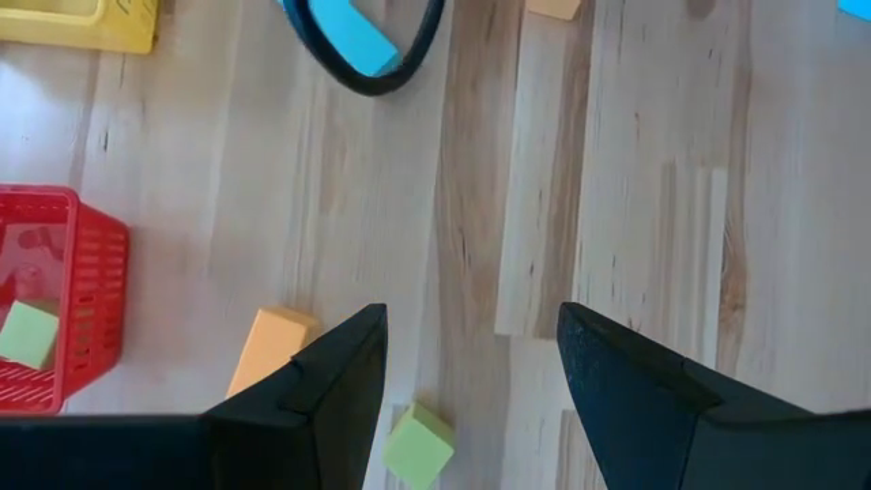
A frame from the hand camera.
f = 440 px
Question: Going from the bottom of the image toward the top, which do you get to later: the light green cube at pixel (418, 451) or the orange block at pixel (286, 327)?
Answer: the orange block

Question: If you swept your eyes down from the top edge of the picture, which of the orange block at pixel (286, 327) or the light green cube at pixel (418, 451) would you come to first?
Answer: the orange block

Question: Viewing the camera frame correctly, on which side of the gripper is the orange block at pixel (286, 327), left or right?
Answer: left

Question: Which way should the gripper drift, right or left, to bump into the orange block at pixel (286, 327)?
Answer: left

